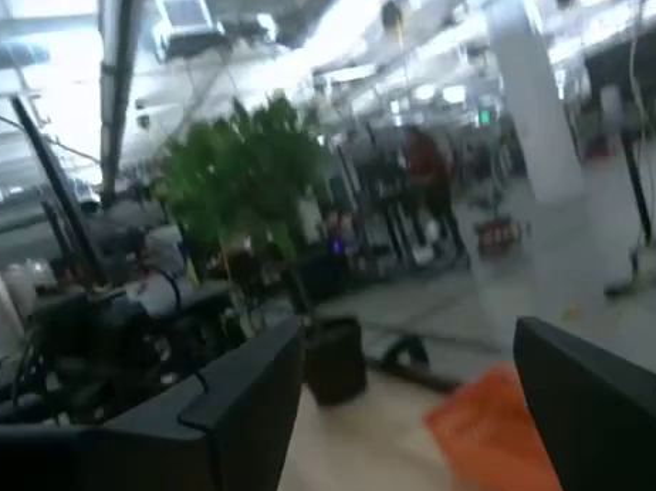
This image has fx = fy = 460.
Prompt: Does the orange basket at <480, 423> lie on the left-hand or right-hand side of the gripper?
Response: right

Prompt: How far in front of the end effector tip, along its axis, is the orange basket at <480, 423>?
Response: about 271 millimeters

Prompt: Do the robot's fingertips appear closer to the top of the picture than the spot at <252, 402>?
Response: yes

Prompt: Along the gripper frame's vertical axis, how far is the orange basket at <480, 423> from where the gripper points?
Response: down 259 millimeters

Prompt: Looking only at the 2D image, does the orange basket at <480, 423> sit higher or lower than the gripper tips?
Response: lower

